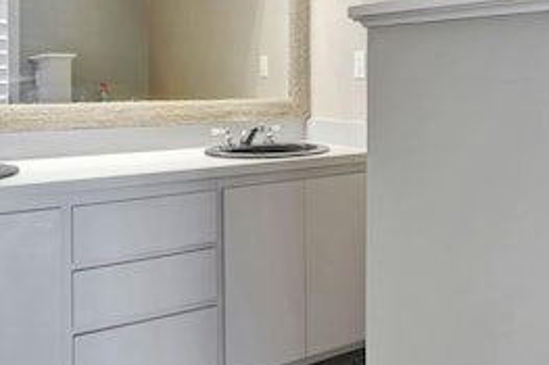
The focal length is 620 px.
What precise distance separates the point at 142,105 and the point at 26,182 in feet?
2.41

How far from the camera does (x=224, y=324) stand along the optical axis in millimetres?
2168

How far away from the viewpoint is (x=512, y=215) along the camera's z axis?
3.07 ft

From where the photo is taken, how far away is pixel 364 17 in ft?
3.73

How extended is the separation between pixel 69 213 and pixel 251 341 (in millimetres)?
780

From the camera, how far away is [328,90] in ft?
8.92

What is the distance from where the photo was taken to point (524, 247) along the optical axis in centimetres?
93

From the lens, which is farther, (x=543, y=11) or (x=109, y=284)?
(x=109, y=284)

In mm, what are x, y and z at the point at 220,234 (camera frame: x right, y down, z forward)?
(-178, 163, 2122)

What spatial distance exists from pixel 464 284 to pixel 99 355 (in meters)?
1.28

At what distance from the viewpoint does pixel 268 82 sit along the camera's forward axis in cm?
276

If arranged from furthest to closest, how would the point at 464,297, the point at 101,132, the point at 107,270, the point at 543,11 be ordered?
1. the point at 101,132
2. the point at 107,270
3. the point at 464,297
4. the point at 543,11

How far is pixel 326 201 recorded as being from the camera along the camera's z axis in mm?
2334

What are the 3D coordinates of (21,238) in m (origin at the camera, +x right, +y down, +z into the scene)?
(-0.70, 0.15, 1.79)

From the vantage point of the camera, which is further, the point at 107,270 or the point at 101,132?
the point at 101,132

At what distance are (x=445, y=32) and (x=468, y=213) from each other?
0.99 feet

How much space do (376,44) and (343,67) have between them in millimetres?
1505

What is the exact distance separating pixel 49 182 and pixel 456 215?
1227 mm

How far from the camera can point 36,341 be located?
6.07 ft

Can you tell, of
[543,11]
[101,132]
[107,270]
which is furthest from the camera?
[101,132]

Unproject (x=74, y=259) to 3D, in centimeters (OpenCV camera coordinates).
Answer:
(-58, 21, 188)

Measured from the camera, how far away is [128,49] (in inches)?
95.0

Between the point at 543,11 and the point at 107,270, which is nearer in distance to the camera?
the point at 543,11
